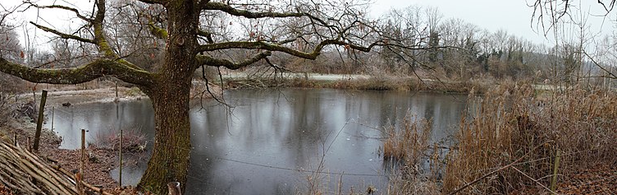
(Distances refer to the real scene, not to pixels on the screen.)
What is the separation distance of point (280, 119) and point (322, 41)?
868 cm

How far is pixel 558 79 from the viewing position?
605cm

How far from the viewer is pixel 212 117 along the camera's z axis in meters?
13.0

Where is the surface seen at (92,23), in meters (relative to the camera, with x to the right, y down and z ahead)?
(-2.57, -0.88, 4.81)

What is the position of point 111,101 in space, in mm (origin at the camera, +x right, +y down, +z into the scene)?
(-8056, 168, 16540)

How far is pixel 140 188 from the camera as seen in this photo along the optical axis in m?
3.93

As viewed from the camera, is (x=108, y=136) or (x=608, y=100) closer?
(x=608, y=100)

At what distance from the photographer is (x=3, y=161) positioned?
2.03 meters

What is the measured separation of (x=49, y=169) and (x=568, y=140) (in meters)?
5.45

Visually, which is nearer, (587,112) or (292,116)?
(587,112)

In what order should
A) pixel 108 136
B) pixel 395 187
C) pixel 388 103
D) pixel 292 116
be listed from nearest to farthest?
pixel 395 187 → pixel 108 136 → pixel 292 116 → pixel 388 103

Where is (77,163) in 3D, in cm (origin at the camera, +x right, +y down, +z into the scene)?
(-396, 112, 694)

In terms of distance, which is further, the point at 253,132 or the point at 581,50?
the point at 253,132

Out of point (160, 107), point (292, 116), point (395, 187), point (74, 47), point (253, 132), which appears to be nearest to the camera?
point (160, 107)

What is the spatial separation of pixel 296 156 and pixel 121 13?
4557 mm

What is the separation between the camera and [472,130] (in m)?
5.25

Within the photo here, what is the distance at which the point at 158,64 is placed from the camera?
15.0 m

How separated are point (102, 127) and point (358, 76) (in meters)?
14.9

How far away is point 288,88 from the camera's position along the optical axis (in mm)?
23001

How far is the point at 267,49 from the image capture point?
4258mm

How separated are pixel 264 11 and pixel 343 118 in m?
9.23

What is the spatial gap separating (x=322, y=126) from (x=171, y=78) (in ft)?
27.3

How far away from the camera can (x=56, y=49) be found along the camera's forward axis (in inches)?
278
